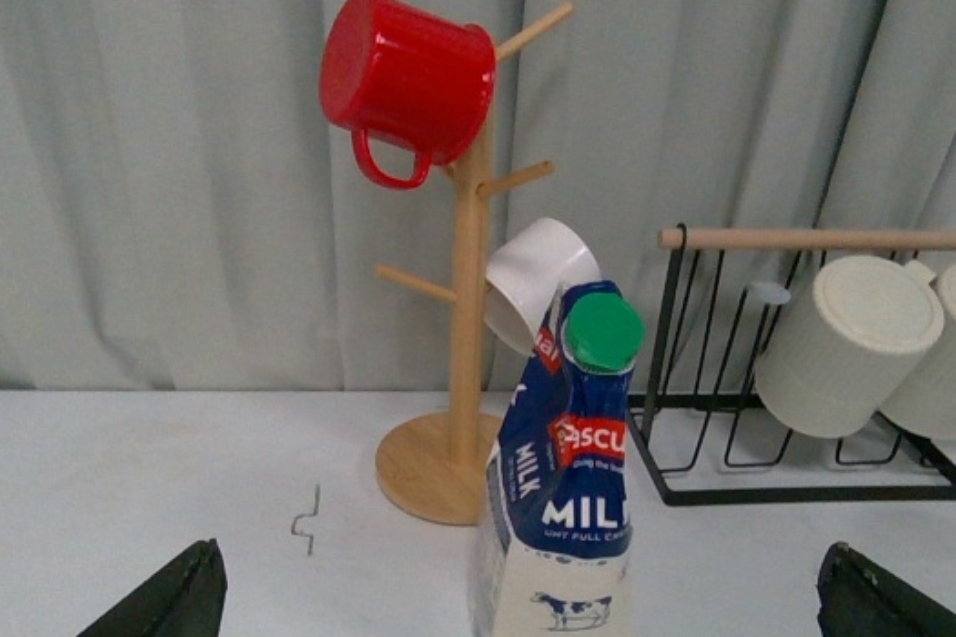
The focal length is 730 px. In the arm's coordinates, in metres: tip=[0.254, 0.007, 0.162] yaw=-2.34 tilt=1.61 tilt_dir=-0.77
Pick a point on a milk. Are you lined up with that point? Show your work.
Milk: pixel (561, 514)
Where the gripper would land, going straight down: below the image
Offset right in the image ≈ 0.045 m
Offset up in the image ≈ 0.162 m
Image right, in the arm's axes = (cos(yaw), sin(yaw)) = (cos(-2.34), sin(-2.34)) = (-0.696, -0.718)
Image up, in the arm's axes = (-sin(yaw), cos(yaw)) = (0.718, -0.696)
Move = offset right × image right + offset up × image up = 0.045 × (-0.696, -0.718) + 0.162 × (0.718, -0.696) = (0.085, -0.145) m
New position = tip + move = (0.254, 0.007) + (0.085, -0.145) = (0.339, -0.138) m
Length of the move = √(0.085² + (-0.145)²) = 0.168 m
Lined up (within 0.02 m)? 0.168 ≥ 0.02, so no
